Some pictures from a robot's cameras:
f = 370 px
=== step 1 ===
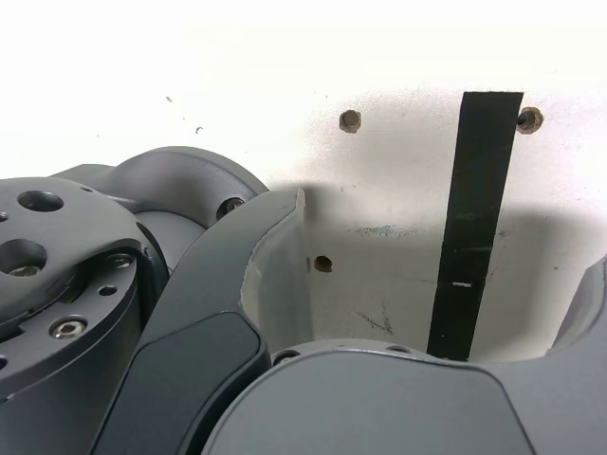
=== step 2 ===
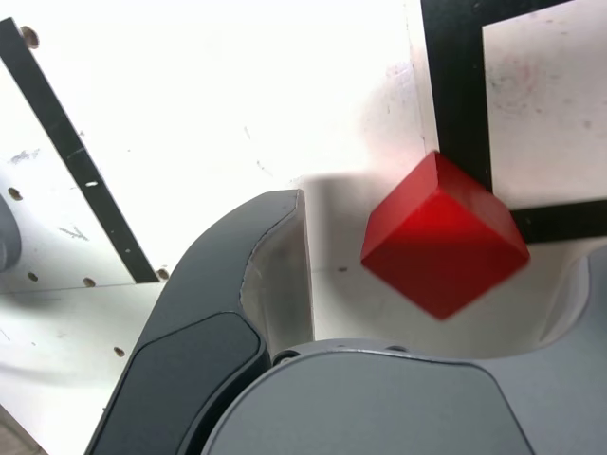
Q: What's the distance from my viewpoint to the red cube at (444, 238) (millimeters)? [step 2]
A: about 121 millimetres
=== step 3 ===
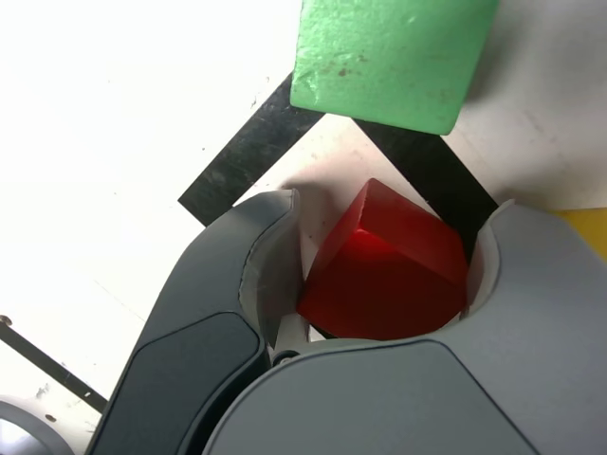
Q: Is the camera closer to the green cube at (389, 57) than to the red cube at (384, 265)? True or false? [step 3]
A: true
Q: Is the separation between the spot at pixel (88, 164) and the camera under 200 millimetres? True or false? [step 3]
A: true
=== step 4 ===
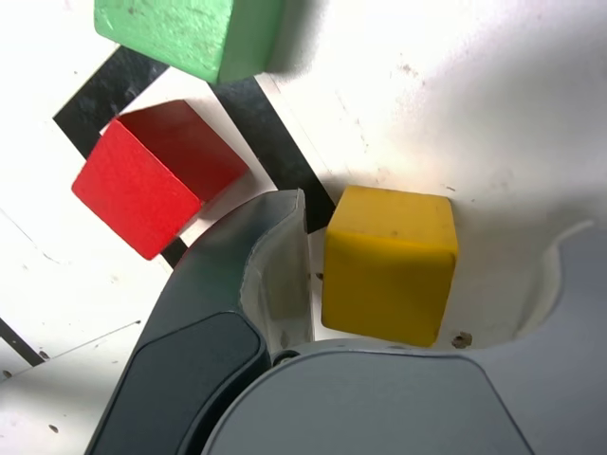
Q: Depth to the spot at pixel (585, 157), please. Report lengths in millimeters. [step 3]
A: about 118 millimetres
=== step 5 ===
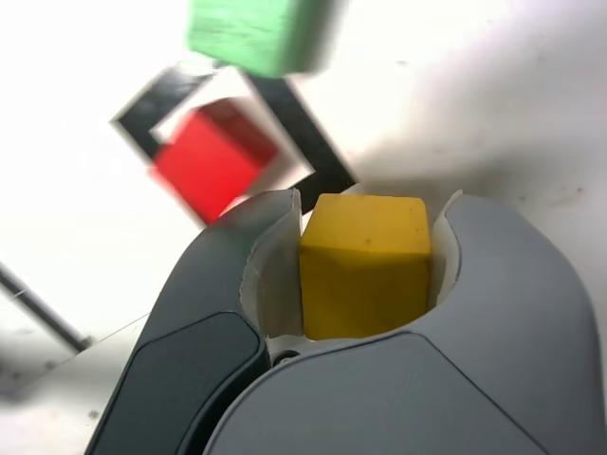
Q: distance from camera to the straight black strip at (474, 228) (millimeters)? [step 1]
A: about 153 millimetres
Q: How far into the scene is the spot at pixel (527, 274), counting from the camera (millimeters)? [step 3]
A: about 72 millimetres
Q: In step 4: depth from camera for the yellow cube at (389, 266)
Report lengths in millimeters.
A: about 113 millimetres
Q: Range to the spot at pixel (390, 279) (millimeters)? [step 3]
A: about 110 millimetres
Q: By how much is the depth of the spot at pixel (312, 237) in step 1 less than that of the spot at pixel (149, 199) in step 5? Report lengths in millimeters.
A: 60 millimetres
